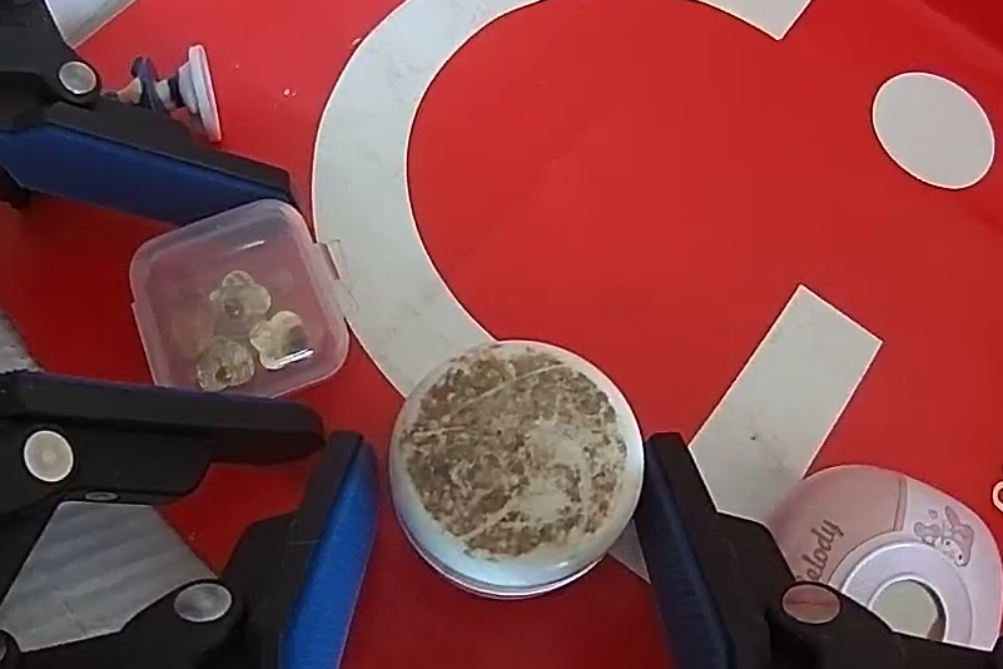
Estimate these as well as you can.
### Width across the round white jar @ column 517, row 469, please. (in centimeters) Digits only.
3.4

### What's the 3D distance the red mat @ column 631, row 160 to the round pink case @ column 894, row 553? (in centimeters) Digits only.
9.2

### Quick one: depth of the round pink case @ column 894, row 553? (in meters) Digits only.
0.094

